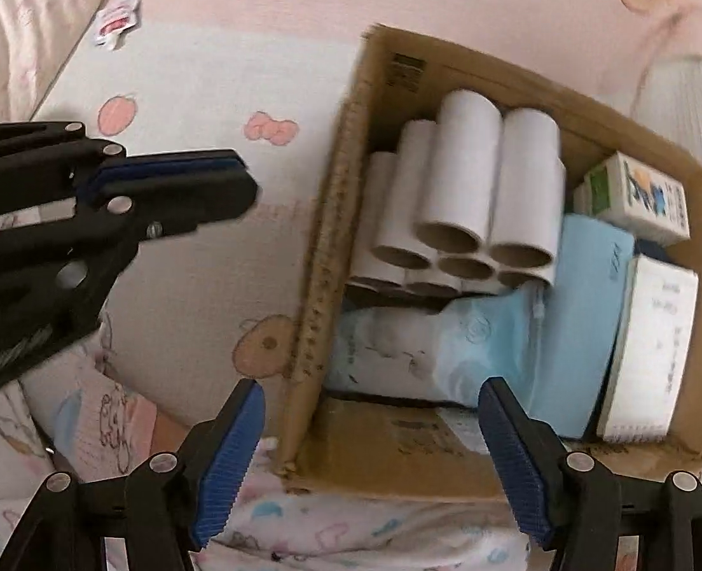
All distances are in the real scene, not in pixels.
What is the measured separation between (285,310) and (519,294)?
0.191 metres

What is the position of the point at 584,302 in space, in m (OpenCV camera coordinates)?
(0.149, 0.012, 0.220)

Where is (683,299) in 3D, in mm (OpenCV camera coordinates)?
(246, 13, 213)

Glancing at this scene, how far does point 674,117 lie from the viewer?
333 millimetres

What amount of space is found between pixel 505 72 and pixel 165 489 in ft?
0.838

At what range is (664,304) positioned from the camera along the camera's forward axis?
0.690 ft

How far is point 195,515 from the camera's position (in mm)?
64

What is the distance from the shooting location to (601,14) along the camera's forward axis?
326 mm

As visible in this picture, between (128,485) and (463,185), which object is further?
(463,185)

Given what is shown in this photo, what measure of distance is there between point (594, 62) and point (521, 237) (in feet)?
1.221

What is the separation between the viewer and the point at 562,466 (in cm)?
7.0

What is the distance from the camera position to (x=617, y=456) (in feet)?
0.612

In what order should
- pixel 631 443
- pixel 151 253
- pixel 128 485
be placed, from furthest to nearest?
1. pixel 151 253
2. pixel 631 443
3. pixel 128 485

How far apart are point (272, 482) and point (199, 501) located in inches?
6.66

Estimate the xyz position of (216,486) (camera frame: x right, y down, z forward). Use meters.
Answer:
(-0.030, 0.044, 0.075)

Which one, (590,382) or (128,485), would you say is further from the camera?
(590,382)

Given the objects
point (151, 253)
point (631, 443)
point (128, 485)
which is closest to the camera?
point (128, 485)

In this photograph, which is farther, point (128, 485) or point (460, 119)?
point (460, 119)

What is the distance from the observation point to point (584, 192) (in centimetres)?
26.1

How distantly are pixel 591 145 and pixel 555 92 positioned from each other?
0.059 metres

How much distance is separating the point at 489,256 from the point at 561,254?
0.060m

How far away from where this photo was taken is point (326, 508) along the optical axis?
0.691 feet

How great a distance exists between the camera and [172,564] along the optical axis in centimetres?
4.7
